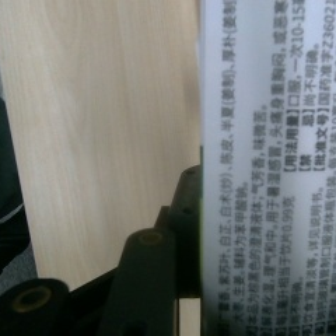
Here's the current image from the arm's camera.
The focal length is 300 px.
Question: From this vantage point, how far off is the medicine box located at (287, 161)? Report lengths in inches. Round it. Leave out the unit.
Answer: 2

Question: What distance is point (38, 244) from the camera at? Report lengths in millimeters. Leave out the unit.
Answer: 307

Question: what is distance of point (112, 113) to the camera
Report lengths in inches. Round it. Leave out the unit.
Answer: 11

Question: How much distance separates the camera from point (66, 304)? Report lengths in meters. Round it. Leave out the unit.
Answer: 0.06

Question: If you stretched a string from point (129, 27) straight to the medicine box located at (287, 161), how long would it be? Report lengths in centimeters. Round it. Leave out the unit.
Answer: 26

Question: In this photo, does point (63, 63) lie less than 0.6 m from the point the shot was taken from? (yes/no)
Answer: Yes

